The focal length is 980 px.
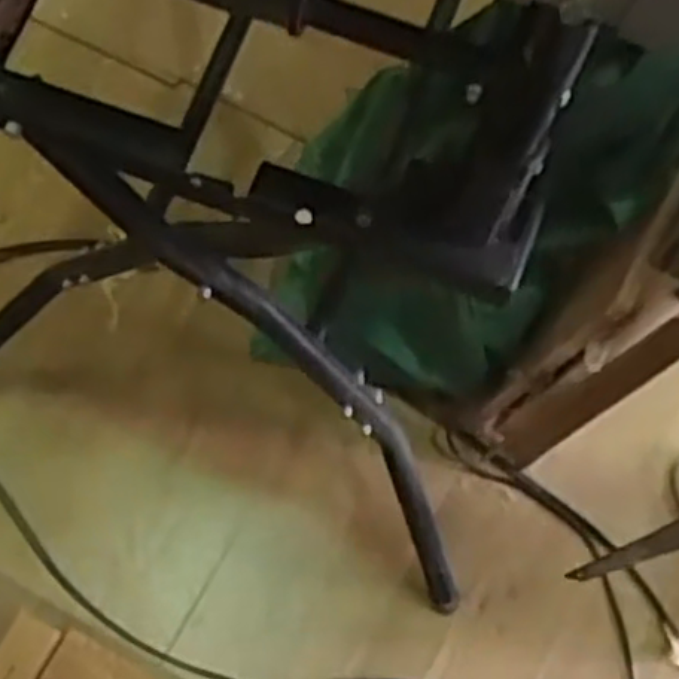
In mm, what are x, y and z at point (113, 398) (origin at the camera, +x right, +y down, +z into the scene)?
(-284, 73, 1212)

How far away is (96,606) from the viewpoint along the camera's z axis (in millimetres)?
1118

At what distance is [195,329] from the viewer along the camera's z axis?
125.1 centimetres

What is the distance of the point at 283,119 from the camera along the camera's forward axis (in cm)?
140.0

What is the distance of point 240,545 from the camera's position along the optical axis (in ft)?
3.830

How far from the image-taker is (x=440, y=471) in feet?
4.059

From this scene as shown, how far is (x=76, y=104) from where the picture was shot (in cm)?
71.9

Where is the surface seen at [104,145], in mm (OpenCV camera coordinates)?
(-170, -137, 722)

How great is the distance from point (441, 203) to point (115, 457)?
651mm

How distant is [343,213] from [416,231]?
52 millimetres

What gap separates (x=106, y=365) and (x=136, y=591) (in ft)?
0.950

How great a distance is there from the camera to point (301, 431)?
1233 millimetres

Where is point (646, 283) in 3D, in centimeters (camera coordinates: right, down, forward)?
(25.6, -4.1, 89.3)

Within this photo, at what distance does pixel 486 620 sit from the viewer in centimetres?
117.1

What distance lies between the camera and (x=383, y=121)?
1116 mm
